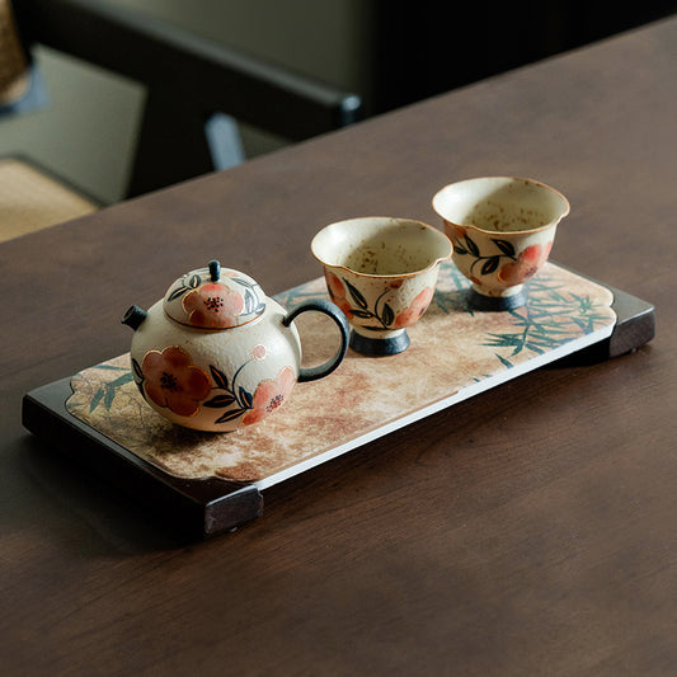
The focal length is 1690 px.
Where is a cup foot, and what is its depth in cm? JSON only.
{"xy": [379, 344], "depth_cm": 90.8}
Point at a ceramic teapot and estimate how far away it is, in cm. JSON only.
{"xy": [221, 349], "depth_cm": 81.2}
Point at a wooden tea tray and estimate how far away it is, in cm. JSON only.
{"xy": [328, 404], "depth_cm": 86.7}
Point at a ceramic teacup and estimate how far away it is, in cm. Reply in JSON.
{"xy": [381, 276], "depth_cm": 87.7}
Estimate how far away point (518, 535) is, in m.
0.81
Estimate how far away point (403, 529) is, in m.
0.82
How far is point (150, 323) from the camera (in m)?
0.83
